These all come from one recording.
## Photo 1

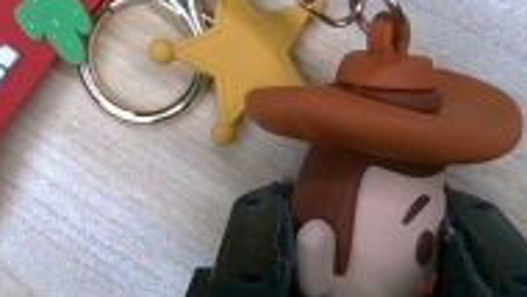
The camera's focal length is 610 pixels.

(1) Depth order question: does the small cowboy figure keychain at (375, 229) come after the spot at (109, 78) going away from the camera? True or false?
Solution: false
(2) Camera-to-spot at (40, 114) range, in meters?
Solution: around 0.110 meters
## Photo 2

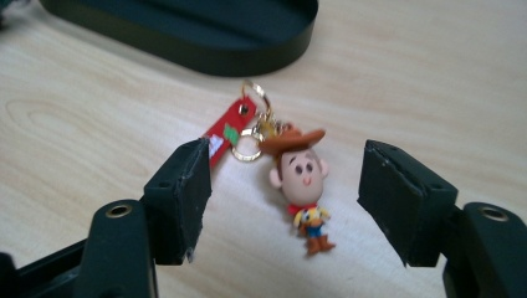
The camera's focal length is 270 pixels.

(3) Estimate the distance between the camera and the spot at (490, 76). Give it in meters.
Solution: around 0.248 meters
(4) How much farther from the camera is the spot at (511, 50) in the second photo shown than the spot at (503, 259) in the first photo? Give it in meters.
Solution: 0.199 meters
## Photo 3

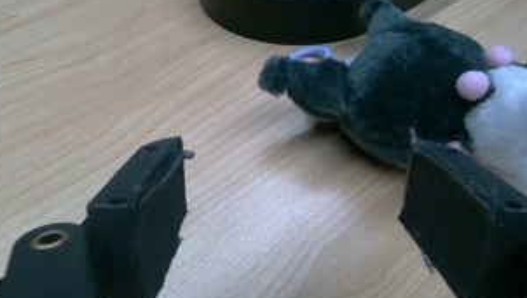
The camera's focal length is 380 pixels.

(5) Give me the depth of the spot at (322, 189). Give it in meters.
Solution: around 0.169 meters
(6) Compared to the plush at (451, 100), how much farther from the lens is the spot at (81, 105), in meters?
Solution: around 0.069 meters
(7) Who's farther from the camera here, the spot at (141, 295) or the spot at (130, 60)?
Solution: the spot at (130, 60)
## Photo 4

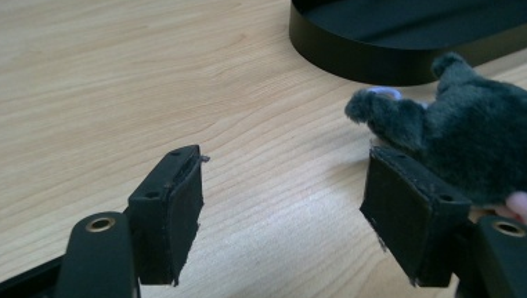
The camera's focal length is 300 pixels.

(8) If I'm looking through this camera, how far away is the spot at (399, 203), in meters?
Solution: around 0.082 meters
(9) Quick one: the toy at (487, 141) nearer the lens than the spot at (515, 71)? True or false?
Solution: true
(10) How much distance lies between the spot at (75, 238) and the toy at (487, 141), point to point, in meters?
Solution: around 0.153 meters
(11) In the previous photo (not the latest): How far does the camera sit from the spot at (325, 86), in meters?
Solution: around 0.159 meters
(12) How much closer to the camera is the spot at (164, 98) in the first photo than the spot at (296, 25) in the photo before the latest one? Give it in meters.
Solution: 0.115 meters
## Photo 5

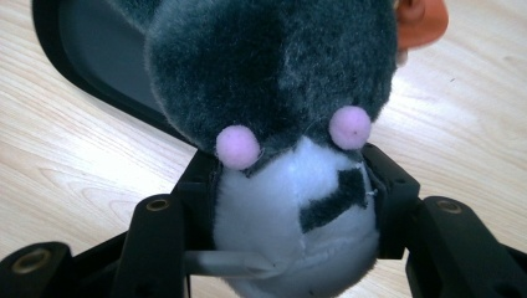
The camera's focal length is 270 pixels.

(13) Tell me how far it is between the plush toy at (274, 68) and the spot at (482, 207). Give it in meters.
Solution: around 0.292 meters
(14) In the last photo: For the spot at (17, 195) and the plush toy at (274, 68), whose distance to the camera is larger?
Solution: the spot at (17, 195)
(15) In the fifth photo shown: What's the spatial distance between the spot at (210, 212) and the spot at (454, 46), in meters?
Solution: around 0.285 meters
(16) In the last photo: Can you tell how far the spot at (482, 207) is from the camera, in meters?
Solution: around 0.257 meters
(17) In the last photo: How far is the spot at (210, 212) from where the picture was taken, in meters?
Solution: around 0.076 meters
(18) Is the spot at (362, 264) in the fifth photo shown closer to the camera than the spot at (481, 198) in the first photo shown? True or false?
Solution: true
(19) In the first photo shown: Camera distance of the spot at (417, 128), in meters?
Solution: around 0.074 meters
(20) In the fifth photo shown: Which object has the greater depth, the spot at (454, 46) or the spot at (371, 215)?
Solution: the spot at (454, 46)
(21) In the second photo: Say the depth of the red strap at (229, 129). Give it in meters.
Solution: around 0.180 meters
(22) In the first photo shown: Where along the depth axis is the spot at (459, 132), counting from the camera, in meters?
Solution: around 0.074 meters
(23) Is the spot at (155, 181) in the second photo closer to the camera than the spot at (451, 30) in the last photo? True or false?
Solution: true
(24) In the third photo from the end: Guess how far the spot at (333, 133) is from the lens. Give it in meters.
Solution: around 0.189 meters
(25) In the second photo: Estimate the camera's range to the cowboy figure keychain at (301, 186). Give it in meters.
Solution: around 0.149 meters
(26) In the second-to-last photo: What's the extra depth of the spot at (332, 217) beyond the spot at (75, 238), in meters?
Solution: around 0.091 meters
